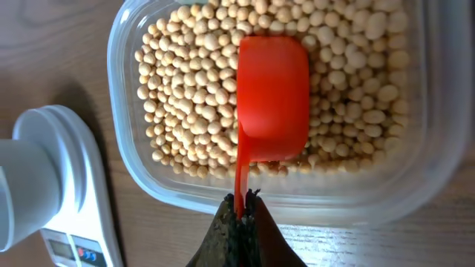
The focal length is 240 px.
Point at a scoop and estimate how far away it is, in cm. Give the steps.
Pixel: (272, 67)
Edge pixels: (238, 126), (307, 128)
Size in the image = sqrt((307 - 238)^2 + (128 - 126)^2) = 69 px
Real size: about 3.0 cm
Distance from the camera = focal length * real size / size in the image = 240 * 3.0 / 69 = 10.4 cm
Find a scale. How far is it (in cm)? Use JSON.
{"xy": [78, 233], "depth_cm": 29.1}
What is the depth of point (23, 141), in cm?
25.9
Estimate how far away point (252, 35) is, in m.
0.120
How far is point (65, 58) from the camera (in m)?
0.296
